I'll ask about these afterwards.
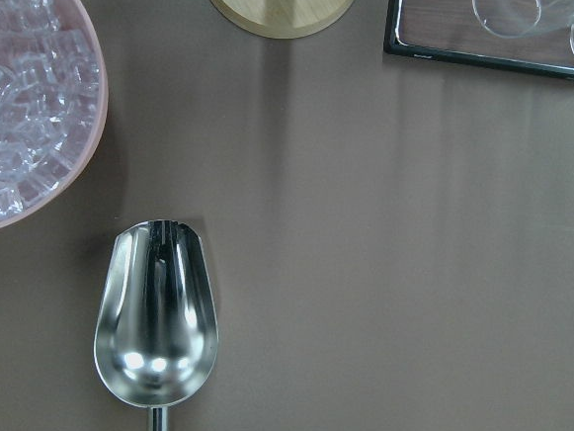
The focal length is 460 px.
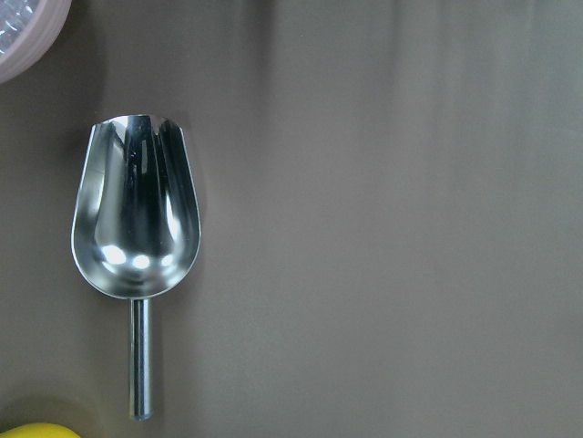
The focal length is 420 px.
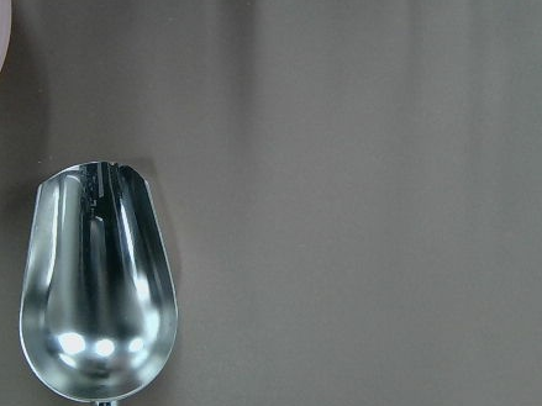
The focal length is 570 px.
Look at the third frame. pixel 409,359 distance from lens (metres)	0.406
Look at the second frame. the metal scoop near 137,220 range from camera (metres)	0.331
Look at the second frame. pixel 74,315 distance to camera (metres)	0.368
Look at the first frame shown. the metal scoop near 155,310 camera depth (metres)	0.371
